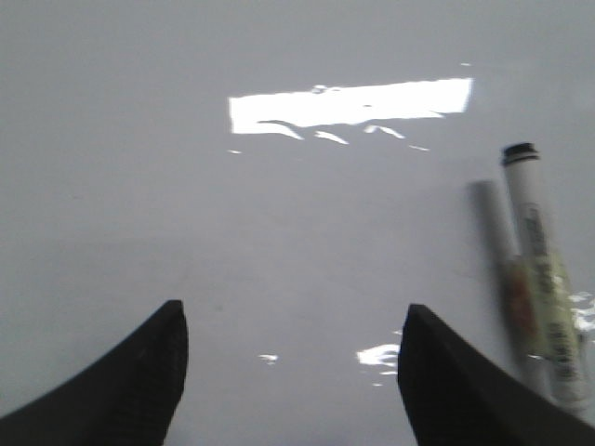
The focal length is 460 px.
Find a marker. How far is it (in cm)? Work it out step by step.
Location: (559, 341)
Endpoints: (527, 281), (565, 273)
Apparent size = √((565 − 527)² + (281 − 273)²) = 39 px
Actual size ≈ 1.6 cm
Distance from the camera = focal length × actual size / apparent size = 460 × 1.6 / 39 = 18.9 cm
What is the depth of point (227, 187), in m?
0.21
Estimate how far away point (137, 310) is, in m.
0.19
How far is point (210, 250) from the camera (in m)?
0.20
